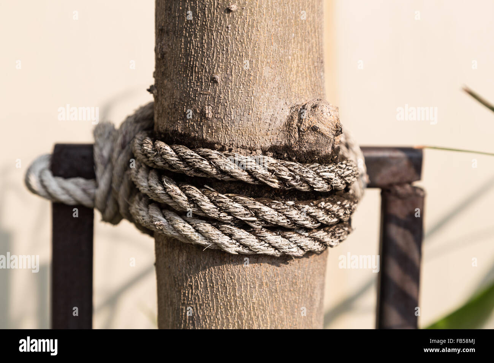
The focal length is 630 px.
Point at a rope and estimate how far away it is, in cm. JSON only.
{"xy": [222, 213], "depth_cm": 34.8}
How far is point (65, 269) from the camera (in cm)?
43.5
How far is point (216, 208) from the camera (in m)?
0.348
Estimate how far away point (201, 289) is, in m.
0.358
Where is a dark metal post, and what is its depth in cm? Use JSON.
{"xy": [72, 244], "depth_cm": 43.4}
